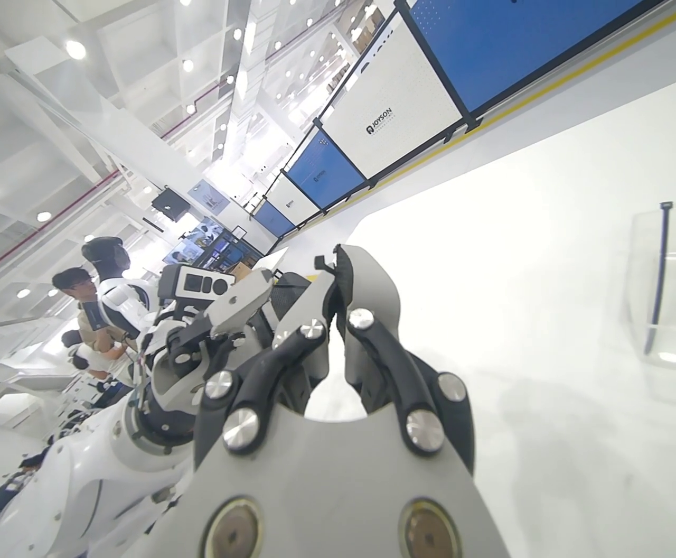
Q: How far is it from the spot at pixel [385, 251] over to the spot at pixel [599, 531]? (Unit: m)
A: It comes to 0.42 m.
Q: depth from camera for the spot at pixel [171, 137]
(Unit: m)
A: The spot at pixel [171, 137] sits about 4.25 m away.
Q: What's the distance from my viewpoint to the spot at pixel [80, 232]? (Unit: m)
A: Looks like 4.13 m.
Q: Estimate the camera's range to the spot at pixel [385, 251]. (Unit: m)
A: About 0.50 m from the camera.
